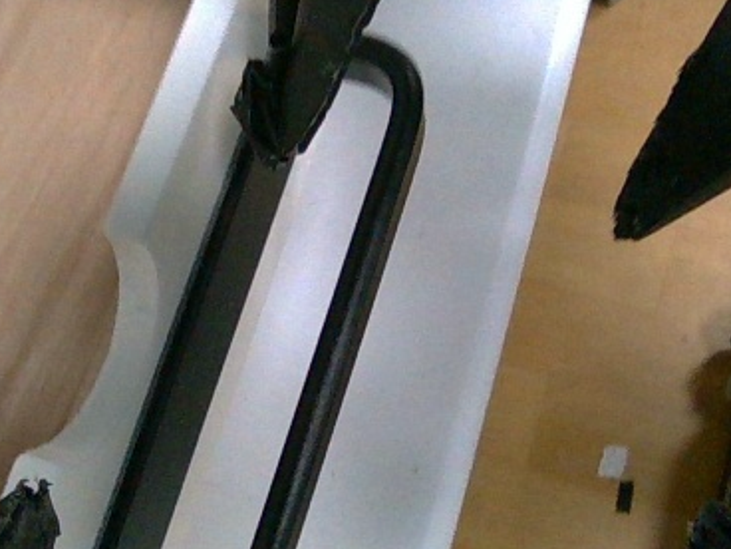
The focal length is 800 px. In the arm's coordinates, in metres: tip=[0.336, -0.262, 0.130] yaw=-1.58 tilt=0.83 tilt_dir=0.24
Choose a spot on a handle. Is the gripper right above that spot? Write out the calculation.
Handle: pixel (320, 414)
Going straight down, the gripper lands at: (444, 534)
Error right in the picture ≈ -0.014 m
Error up in the picture ≈ 0.018 m
Picture right, in the arm's axes = (cos(yaw), sin(yaw)) = (cos(-1.58), sin(-1.58)) = (-0.009, -1.000)
Picture up, in the arm's axes = (-sin(yaw), cos(yaw)) = (1.000, -0.009)
Move = error right × picture right + error up × picture up = -0.014 × (-0.009, -1.000) + 0.018 × (1.000, -0.009) = (0.018, 0.014) m
New position = tip + move = (0.336, -0.262) + (0.018, 0.014) = (0.354, -0.248) m
Distance to move = √(0.018² + 0.014²) = 0.023 m
Lined up (within 0.02 m)? 0.023 ≥ 0.02, so no
